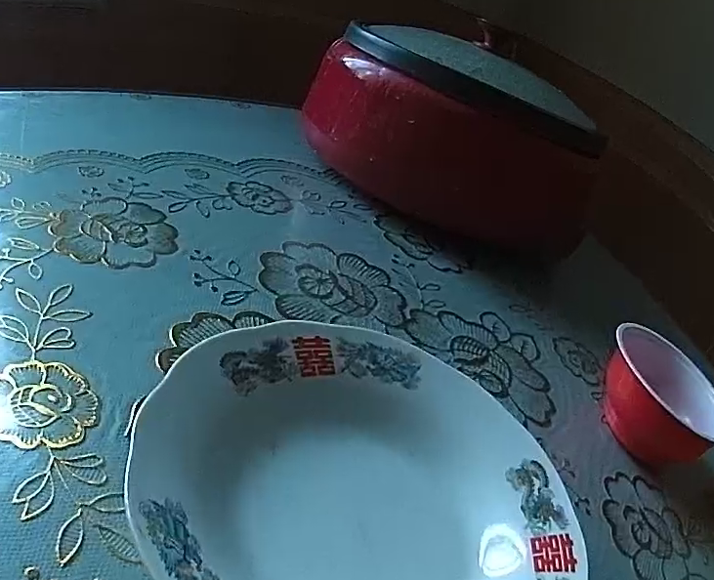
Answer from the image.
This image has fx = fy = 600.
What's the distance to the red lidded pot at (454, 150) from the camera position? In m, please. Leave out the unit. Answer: 0.508
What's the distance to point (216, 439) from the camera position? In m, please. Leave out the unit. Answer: 0.235
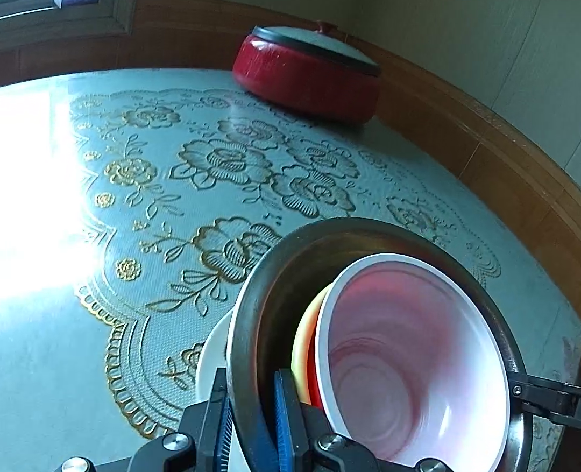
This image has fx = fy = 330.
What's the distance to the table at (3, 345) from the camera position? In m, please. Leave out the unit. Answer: 0.146
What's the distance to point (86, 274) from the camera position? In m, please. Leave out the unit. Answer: 0.213
